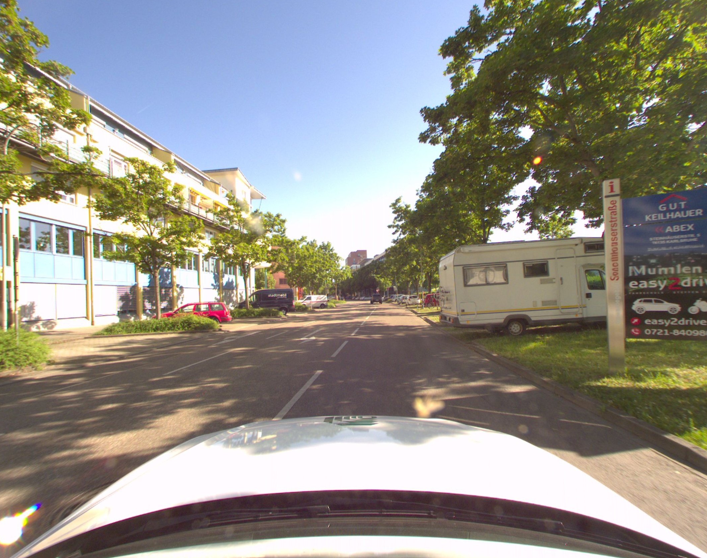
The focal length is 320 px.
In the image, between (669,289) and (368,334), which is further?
(368,334)

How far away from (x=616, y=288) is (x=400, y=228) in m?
25.6

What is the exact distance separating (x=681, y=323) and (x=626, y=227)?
1644mm

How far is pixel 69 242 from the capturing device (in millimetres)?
18522

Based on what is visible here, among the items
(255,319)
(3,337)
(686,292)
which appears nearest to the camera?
(686,292)

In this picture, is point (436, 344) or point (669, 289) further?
point (436, 344)

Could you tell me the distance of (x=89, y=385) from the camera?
6.33 metres

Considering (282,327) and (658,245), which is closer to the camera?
(658,245)

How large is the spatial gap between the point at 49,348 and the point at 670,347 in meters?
15.5

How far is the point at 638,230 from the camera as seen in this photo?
5.34 meters

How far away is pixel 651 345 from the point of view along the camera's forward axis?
7642 mm

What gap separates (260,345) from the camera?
10989 millimetres

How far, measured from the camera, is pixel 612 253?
216 inches

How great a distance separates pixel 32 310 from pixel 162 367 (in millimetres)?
14512

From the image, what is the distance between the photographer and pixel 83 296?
19119 millimetres

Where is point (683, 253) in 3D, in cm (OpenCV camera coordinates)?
(506, -38, 512)

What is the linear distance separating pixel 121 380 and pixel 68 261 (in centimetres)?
1674

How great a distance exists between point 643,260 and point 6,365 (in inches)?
529

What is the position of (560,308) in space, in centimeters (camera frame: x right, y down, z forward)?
(623, 91, 990)

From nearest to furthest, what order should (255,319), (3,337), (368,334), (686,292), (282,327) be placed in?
1. (686,292)
2. (3,337)
3. (368,334)
4. (282,327)
5. (255,319)

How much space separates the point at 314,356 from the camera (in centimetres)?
821

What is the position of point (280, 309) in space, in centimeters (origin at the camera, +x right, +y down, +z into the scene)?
(-671, 276, 2908)

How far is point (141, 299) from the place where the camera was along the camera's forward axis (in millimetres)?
23525
